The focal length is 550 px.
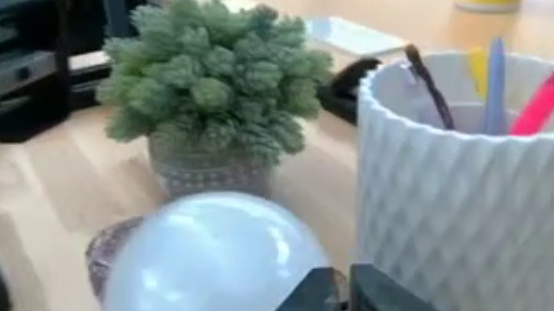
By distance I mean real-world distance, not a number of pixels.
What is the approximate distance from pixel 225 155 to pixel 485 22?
58.9cm

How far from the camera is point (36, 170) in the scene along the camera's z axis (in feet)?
1.51

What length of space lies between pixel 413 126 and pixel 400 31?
1.910 ft

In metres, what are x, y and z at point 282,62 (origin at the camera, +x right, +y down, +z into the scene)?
(0.004, -0.056, 0.348)

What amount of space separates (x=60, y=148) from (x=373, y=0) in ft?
2.00

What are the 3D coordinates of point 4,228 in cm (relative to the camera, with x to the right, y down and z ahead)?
(-18.6, 5.0, 38.7)

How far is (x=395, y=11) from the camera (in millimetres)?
873

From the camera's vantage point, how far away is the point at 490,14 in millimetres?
846

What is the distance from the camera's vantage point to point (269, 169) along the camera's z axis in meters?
0.39

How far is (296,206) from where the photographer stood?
1.299 feet

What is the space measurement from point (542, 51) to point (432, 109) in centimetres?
47.7

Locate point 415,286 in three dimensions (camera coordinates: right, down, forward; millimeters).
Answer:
(65, 61, 258)

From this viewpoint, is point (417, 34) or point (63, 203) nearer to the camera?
point (63, 203)

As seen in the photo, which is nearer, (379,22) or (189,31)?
(189,31)

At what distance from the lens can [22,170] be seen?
0.46 metres

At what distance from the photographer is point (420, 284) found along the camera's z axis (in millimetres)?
255

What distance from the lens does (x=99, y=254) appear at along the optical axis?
0.950ft

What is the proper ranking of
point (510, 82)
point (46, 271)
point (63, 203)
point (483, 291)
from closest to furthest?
1. point (483, 291)
2. point (510, 82)
3. point (46, 271)
4. point (63, 203)

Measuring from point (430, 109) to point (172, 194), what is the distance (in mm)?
191

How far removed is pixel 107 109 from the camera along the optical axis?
56.8 cm

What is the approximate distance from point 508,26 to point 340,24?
0.23m

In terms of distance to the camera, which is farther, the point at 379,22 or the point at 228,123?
the point at 379,22

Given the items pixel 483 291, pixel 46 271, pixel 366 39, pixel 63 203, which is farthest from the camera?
pixel 366 39
